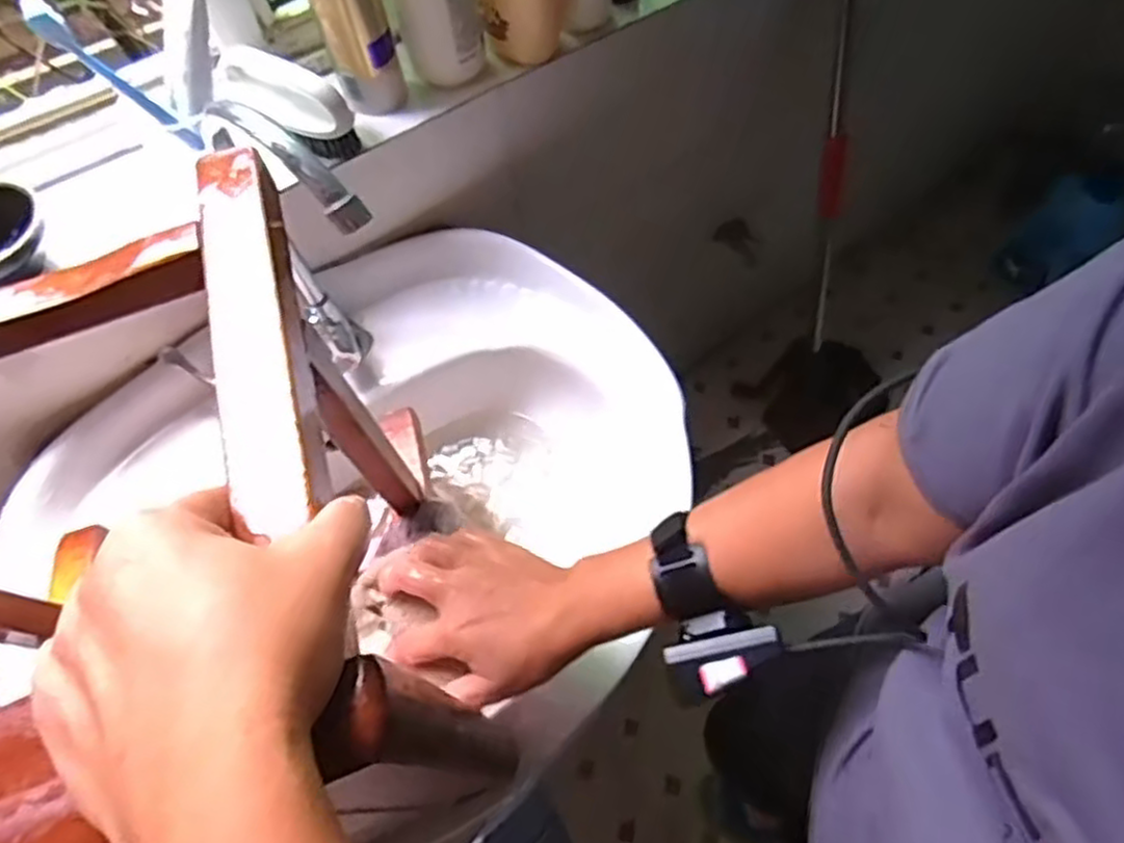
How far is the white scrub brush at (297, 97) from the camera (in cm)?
61.3
